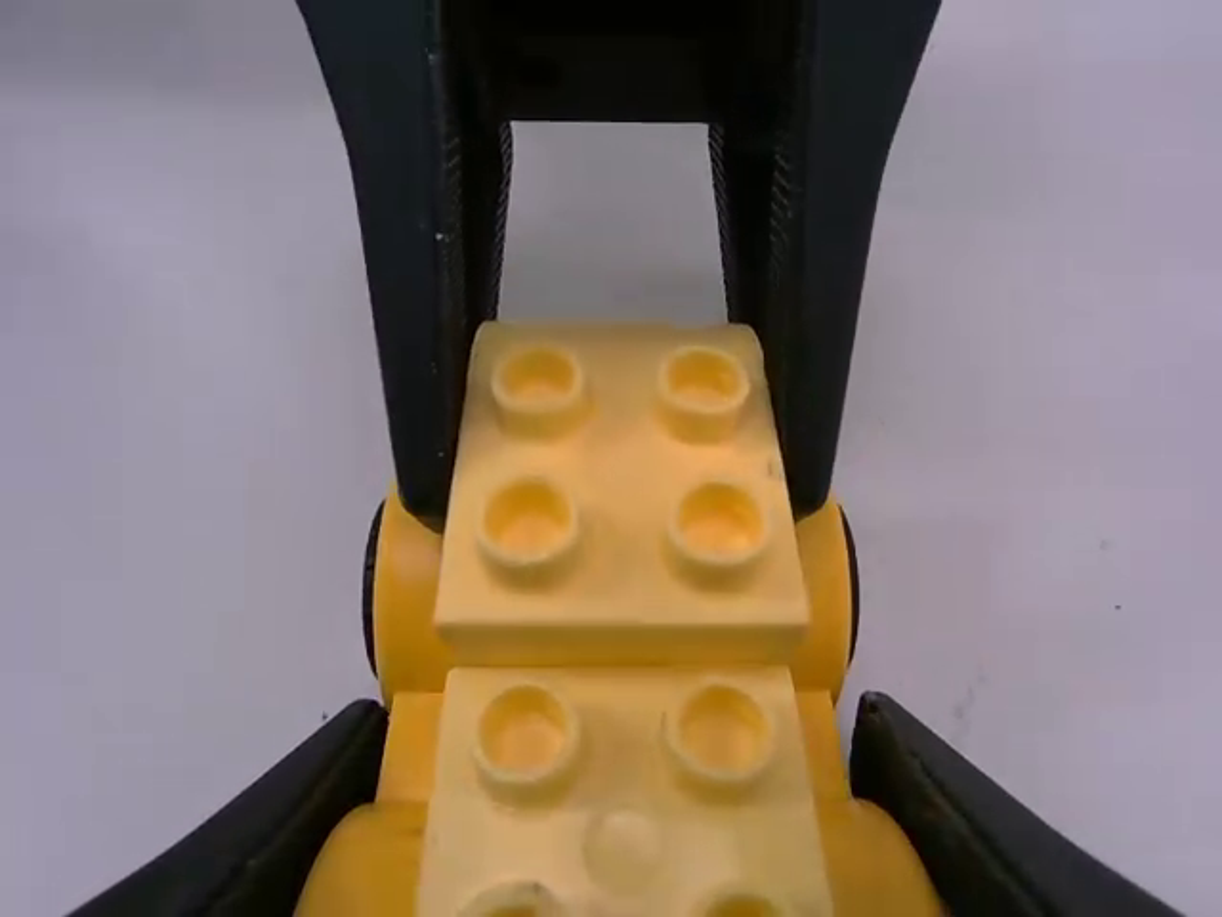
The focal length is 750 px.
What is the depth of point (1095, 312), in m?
0.169
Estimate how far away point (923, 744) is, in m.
0.077
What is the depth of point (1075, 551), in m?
0.127
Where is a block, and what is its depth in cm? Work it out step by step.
Position in the image: (600, 791)
Endpoints: (434, 791), (810, 791)
Span in pixels = 810 - 434 = 376 px
Actual span ~ 3.1 cm
Distance = focal length * actual span / span in pixels = 750 * 3.1 / 376 = 6.2 cm
